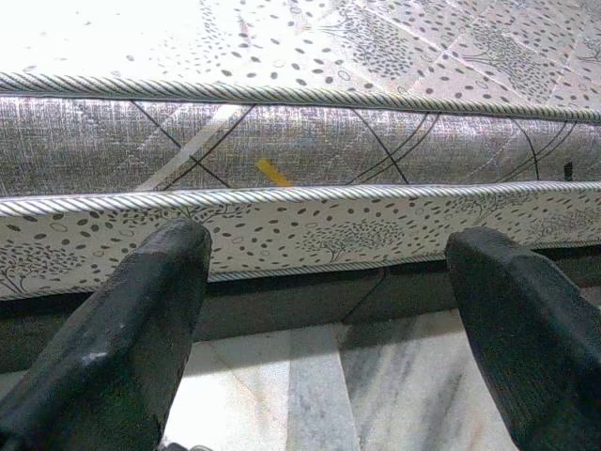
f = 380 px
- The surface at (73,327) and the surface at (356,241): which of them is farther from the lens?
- the surface at (356,241)
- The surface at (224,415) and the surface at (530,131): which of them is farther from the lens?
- the surface at (224,415)
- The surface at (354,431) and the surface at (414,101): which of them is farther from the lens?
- the surface at (354,431)
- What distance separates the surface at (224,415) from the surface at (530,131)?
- 50.5 centimetres
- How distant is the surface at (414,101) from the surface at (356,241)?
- 14.7 centimetres
